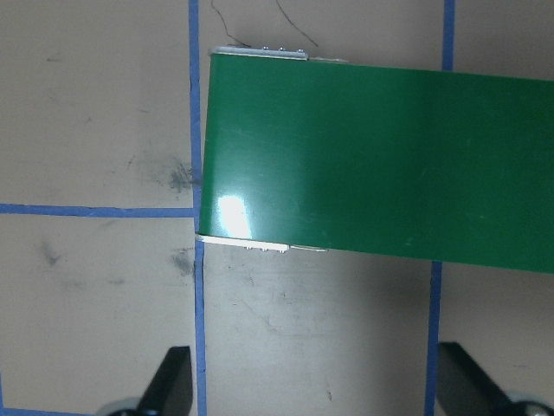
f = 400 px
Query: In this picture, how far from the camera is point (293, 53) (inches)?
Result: 12.7 in
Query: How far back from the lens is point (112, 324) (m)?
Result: 0.437 m
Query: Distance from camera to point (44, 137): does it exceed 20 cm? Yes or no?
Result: yes
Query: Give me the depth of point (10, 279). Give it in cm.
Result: 44.1 cm
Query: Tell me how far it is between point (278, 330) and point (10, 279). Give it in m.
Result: 0.301 m
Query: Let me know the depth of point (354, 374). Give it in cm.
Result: 42.0 cm
